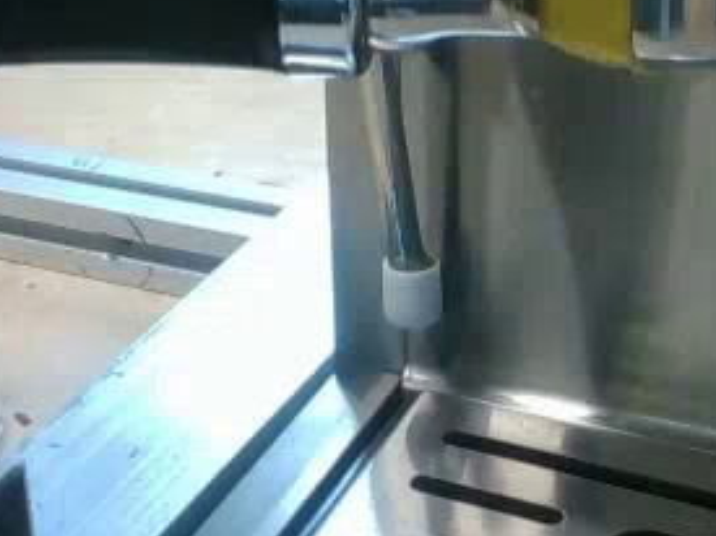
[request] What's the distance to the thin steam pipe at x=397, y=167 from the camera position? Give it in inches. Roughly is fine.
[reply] Approximately 13in.
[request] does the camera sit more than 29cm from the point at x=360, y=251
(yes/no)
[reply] Yes.
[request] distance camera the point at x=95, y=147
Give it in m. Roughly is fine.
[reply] Approximately 0.62m.
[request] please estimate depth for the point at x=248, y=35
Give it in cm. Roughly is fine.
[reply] Approximately 24cm.
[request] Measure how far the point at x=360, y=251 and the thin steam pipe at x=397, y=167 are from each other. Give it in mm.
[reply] Approximately 37mm.
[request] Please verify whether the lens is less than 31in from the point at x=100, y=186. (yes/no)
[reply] Yes.
